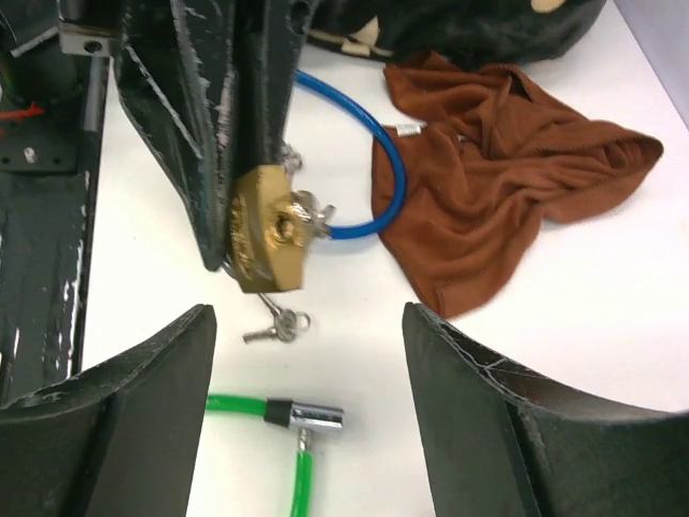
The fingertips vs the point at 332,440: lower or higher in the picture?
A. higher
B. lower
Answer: A
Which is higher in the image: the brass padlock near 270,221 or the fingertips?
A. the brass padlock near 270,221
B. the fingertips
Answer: A
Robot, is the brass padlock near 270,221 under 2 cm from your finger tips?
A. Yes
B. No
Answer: B
